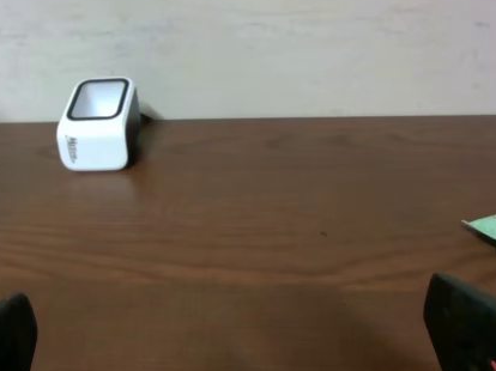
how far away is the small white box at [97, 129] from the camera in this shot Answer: 474 millimetres
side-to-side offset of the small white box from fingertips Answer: left: 150 millimetres
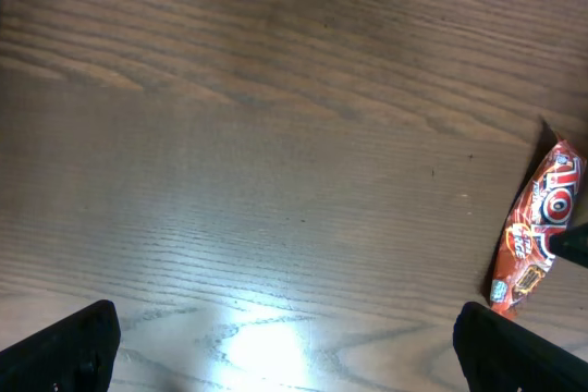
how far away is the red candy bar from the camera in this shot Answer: 321 millimetres
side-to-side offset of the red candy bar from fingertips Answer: right: 235 millimetres
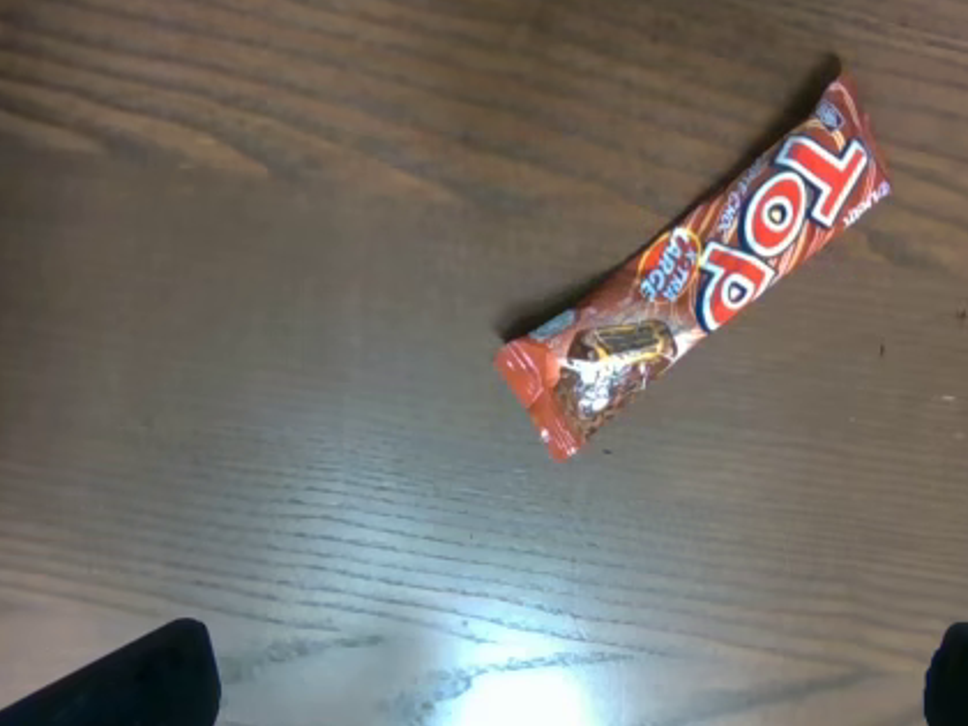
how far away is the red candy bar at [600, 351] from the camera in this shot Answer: 282 millimetres
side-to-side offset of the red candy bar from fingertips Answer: right: 12 millimetres
